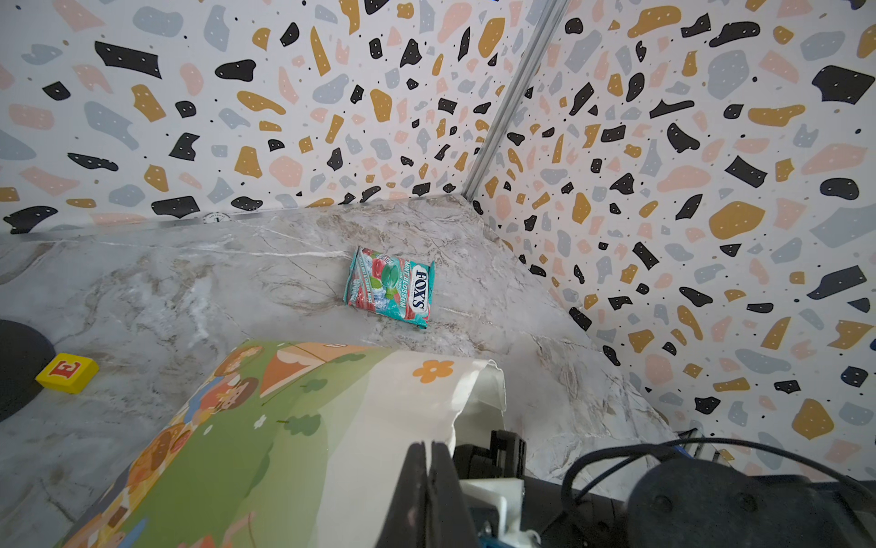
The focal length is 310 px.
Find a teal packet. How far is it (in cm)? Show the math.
Pixel: (388, 282)
Endpoints: (348, 278), (431, 296)
Span in pixels = sqrt((431 - 348)**2 + (296 - 278)**2) = 85 px
True span ~ 14.2 cm
Depth = focal length * true span / span in pixels = 310 * 14.2 / 85 = 51.8 cm
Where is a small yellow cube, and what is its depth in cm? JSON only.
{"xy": [68, 371], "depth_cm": 30.5}
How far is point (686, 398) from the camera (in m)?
0.623
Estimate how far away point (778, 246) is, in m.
0.485
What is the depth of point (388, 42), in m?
0.502
